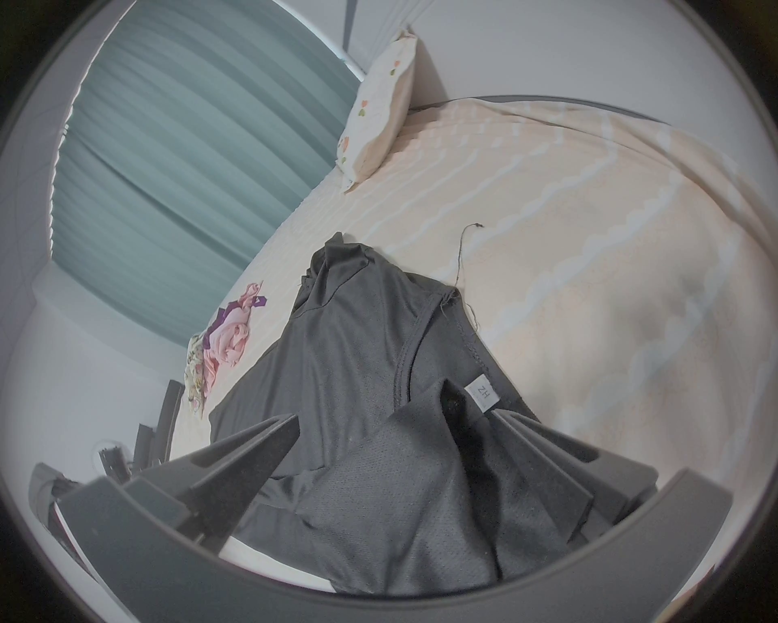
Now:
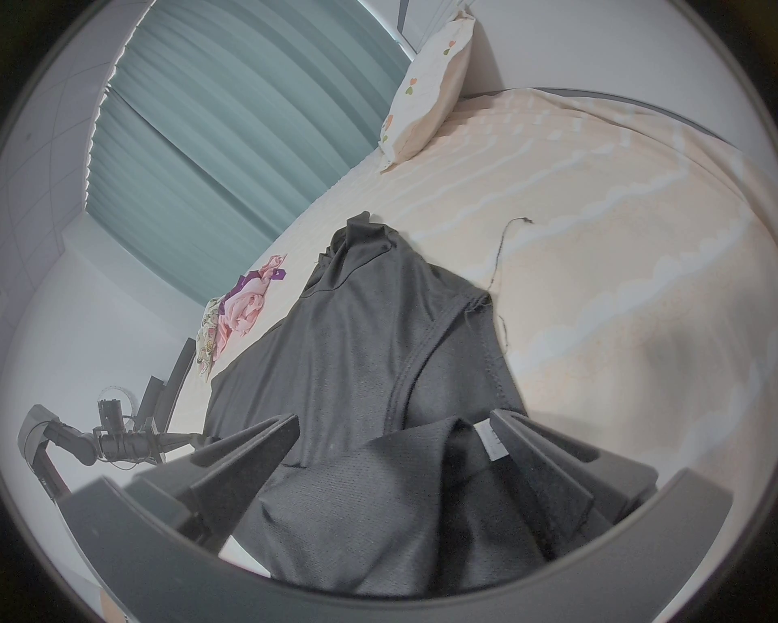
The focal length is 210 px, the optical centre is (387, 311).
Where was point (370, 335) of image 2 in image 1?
[366, 339]
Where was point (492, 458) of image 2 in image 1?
[483, 409]
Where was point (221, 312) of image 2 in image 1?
[206, 346]
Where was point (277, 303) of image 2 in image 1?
[264, 328]
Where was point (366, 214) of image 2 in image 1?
[339, 235]
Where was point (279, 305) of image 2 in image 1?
[267, 330]
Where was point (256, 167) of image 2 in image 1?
[218, 197]
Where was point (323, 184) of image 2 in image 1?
[286, 209]
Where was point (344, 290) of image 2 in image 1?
[332, 306]
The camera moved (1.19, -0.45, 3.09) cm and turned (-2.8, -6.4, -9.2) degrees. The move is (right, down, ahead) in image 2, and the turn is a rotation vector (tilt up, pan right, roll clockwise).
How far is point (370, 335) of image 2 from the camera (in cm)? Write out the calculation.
Same point in image 1: (366, 339)
Lens distortion: small
Without the rotation = (366, 339) rotated by (2.8, 6.4, 9.2) degrees = (386, 327)
Shift in x = 386 - 370 = 16 px
Pixels from centre = 386 - 387 = -1 px
Depth = (focal length * move right - pixels from centre * move ahead) / shift = (210 * 1.19 - (-1) * 3.09) / 16 = (249.9 - (-3.09)) / 16 = 252.99 / 16 = 15.8 cm
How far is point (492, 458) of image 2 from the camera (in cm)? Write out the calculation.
Same point in image 1: (483, 409)
Lens distortion: too large to triangulate
Depth by eye ≈ 7.9 cm
